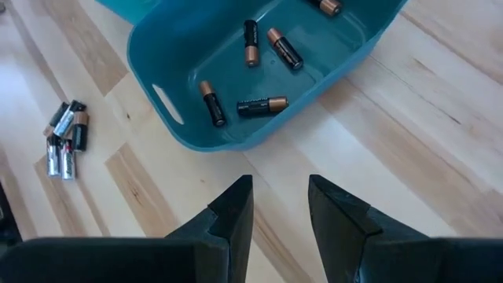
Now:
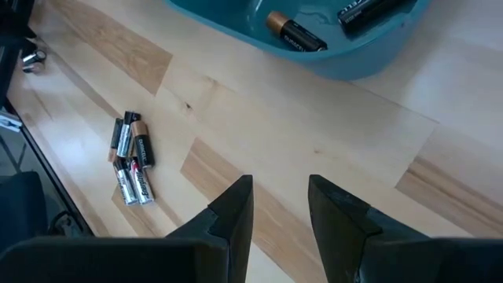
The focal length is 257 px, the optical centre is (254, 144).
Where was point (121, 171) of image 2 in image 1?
[52, 147]
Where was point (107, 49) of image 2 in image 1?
[73, 36]
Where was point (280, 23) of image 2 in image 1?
[206, 91]
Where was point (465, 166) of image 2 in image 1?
[272, 217]
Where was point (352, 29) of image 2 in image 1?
[245, 116]
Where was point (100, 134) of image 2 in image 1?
[41, 106]
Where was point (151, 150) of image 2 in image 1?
[85, 139]
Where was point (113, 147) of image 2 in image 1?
[51, 124]
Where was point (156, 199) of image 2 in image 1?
[77, 179]
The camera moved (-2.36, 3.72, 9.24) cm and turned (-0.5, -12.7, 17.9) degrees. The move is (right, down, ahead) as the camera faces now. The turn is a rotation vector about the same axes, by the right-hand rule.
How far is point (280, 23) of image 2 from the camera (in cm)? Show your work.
In image 1: (206, 91)
Lens distortion: small
Without the rotation = (206, 91) rotated by (0.5, 12.7, -17.9) degrees = (249, 98)
Parallax in y = 98 - 23 = 75 px
Pixels from centre = 98 - 144 = -46 px
Depth = (focal length × move down - pixels from centre × move ahead) / parallax = (257 × 3.72 - (-46) × 9.24) / 75 = (956.04 - (-425.04)) / 75 = 1381.08 / 75 = 18.4 cm
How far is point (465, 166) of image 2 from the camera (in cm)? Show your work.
In image 1: (272, 217)
Lens distortion: small
Without the rotation = (272, 217) rotated by (0.5, 12.7, -17.9) degrees = (353, 200)
Parallax in x = 353 - 465 = -112 px
Pixels from centre = 353 - 254 = 99 px
Depth = (focal length × move right - pixels from centre × move ahead) / parallax = (257 × (-2.36) - 99 × 9.24) / (-112) = (-606.52 - 914.76) / (-112) = -1521.28 / (-112) = 13.6 cm
